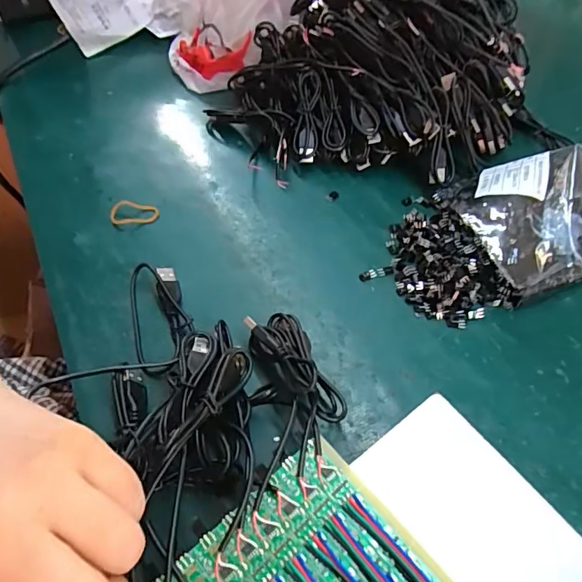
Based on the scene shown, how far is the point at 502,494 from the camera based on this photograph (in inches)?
8.84

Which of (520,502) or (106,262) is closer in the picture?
(520,502)

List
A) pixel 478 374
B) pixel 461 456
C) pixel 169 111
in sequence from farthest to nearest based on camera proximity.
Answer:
pixel 169 111 → pixel 478 374 → pixel 461 456

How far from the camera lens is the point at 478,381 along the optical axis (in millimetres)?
295

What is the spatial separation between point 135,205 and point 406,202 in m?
0.224

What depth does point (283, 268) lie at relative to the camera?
0.355 metres

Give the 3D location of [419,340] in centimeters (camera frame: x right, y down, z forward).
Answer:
(8.8, 3.3, 31.3)

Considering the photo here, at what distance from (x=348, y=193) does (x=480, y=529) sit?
264mm

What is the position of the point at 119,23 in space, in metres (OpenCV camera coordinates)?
(-0.185, -0.291, 0.506)

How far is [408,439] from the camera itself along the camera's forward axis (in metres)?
0.239

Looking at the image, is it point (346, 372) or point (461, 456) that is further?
point (346, 372)

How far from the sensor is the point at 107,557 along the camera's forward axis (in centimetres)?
16.8

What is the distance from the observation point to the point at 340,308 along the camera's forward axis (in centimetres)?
33.3

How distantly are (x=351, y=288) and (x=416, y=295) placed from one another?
0.047 m

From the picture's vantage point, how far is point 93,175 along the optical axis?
404 millimetres

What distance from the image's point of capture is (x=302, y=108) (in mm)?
402

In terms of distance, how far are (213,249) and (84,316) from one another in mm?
103

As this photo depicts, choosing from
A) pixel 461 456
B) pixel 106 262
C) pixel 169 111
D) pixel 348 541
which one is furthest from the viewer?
pixel 169 111

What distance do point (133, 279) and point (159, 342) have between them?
6.1 cm

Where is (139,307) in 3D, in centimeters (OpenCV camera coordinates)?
(-10.5, 1.1, 33.0)

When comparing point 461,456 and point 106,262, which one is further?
point 106,262

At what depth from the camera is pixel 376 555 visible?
0.686 ft

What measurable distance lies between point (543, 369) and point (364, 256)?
5.71 inches
